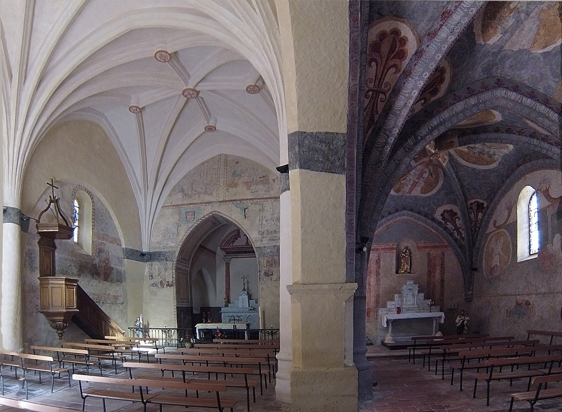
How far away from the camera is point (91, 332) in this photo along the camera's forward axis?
1357cm

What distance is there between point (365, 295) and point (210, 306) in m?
16.8

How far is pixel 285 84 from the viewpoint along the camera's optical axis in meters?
4.45

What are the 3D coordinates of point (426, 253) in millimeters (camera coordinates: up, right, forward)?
(-1931, 5956, 18016)

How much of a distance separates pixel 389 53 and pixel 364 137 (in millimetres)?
1591

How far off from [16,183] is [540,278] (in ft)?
49.7

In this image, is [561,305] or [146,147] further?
[146,147]

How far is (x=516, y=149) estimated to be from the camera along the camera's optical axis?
559 inches

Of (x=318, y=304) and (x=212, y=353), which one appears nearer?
(x=318, y=304)

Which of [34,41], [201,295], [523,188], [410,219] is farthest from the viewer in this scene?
[201,295]

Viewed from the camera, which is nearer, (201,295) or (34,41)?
(34,41)

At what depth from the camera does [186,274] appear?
62.5ft

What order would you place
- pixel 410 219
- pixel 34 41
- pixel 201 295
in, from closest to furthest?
pixel 34 41, pixel 410 219, pixel 201 295

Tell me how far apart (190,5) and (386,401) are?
9161 mm

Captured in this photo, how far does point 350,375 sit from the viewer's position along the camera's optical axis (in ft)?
14.4

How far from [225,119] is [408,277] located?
31.4 ft

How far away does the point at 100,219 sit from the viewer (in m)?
15.2

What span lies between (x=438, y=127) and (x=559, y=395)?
233 inches

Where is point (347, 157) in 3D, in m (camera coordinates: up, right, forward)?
(0.57, 0.78, 5.22)

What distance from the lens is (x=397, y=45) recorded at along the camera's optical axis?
7730 mm

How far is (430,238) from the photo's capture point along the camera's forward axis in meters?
18.0

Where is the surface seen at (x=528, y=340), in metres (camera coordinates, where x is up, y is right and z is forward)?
(-3.75, 6.89, 12.28)

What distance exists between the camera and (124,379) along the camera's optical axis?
6.52 metres
